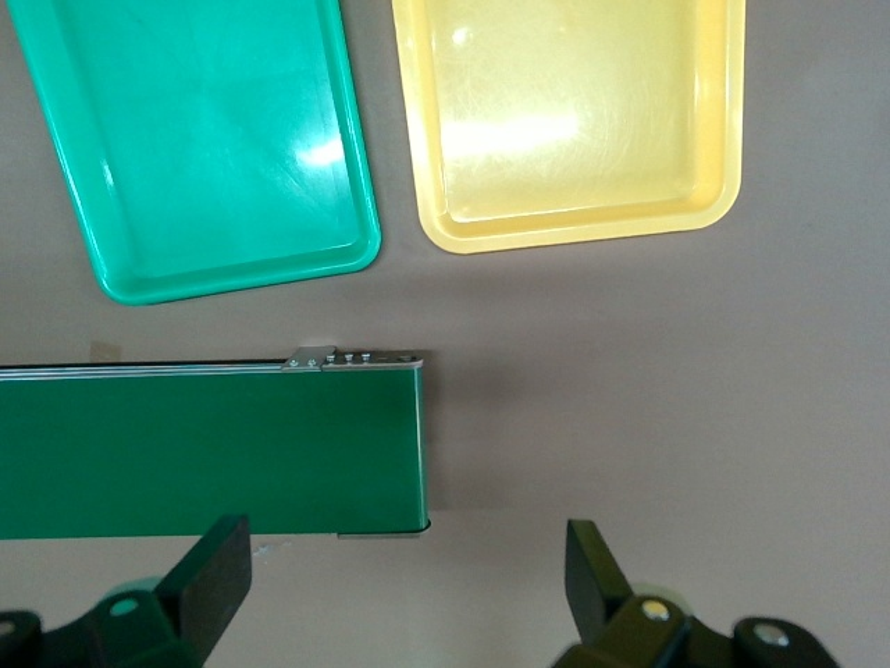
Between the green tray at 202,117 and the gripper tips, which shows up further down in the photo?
the gripper tips
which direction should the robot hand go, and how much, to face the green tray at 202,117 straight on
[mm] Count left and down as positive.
[+196, -211]
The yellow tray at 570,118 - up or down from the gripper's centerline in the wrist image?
up
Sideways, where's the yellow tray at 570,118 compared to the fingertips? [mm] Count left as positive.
-116
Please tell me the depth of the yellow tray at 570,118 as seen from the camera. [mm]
451
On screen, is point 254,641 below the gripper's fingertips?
yes
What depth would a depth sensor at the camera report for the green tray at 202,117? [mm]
455
